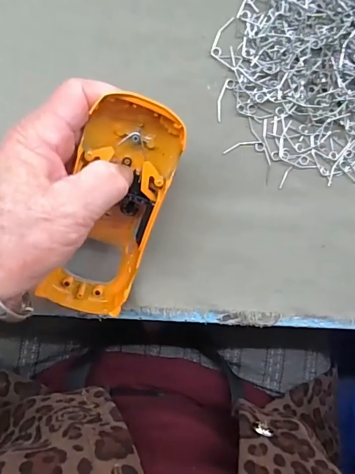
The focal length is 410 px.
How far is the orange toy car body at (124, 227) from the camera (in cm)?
24.5
